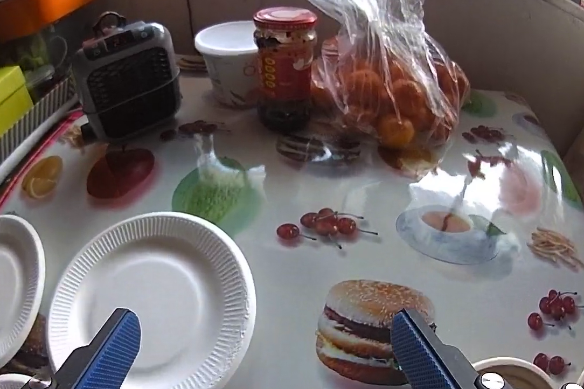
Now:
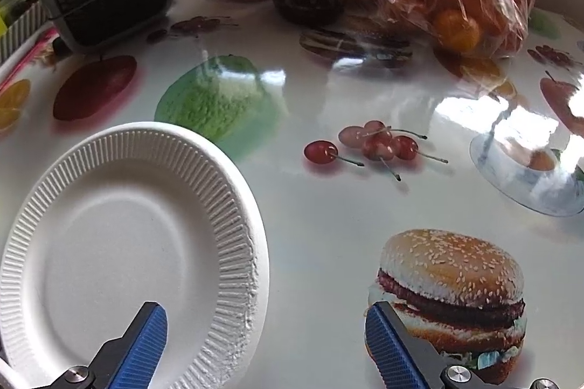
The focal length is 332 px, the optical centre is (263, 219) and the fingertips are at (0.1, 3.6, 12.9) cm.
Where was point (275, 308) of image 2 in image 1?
[259, 331]
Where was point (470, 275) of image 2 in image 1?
[390, 308]
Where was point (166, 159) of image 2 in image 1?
[188, 236]
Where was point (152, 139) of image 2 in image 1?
[177, 224]
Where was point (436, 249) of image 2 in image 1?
[365, 292]
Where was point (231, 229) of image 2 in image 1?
[232, 281]
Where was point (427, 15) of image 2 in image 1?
[372, 120]
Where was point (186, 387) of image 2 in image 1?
[201, 376]
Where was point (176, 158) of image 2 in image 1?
[194, 236]
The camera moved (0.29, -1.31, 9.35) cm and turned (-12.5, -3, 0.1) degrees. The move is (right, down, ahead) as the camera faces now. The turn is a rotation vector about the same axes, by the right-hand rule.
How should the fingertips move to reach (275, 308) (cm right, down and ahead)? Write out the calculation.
Match in image 1: (259, 331)
Lens distortion: small
Corrected for the turn = (259, 331) rotated by (12.5, 3, -0.1) degrees = (276, 255)
Shift in y = 255 - 308 = -53 px
Pixels from centre = 255 - 219 = 36 px
Depth = (focal length * move down - pixels from centre * move ahead) / shift = (332 * (-1.31) - 36 * 9.35) / (-53) = (-434.92 - 336.6) / (-53) = -771.52 / (-53) = 14.6 cm
Right of the camera = (x - centre x) * depth / focal length = (275 - 263) * 14.6 / 332 = 0.5 cm
Down from the camera = (y - centre y) * depth / focal length = (308 - 219) * 14.6 / 332 = 3.9 cm
Offset = (right, down, depth) - fingertips = (0.5, 3.9, 14.6) - (0.1, 3.6, 12.9) = (0.4, 0.3, 1.7) cm
Would closing now pinch that exact spot? no
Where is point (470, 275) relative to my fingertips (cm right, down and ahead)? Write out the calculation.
Match in image 1: (390, 308)
Lens distortion: too large to triangulate
Depth ~ 14.8 cm
Right of the camera ~ 10.8 cm
Down from the camera ~ 2.9 cm
Offset = (right, down, depth) - fingertips = (10.8, 2.9, 14.8) - (0.1, 3.6, 12.9) = (10.7, -0.7, 1.9) cm
Would closing now pinch that exact spot? no
